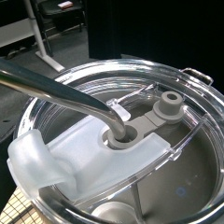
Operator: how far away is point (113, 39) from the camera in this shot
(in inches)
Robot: 53.3 inches
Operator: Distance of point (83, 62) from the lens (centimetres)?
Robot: 189.8 centimetres
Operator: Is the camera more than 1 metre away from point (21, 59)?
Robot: yes
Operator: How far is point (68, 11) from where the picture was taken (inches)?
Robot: 72.5 inches
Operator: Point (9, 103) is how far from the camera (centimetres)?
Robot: 153.2 centimetres
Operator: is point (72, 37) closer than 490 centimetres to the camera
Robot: yes
